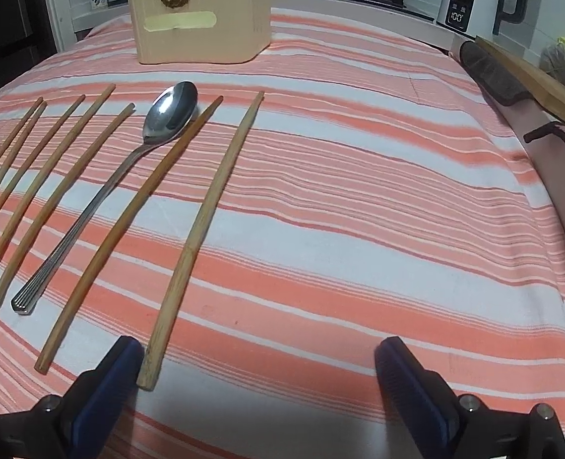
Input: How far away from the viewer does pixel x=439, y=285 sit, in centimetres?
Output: 13.2cm
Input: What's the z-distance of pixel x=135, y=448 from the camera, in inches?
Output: 3.1in
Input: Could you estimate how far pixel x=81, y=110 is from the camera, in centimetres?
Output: 24.3cm
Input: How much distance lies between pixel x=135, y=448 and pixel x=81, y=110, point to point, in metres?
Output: 0.301m
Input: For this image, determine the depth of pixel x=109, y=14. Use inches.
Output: 23.1in
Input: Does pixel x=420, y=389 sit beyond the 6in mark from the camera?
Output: no
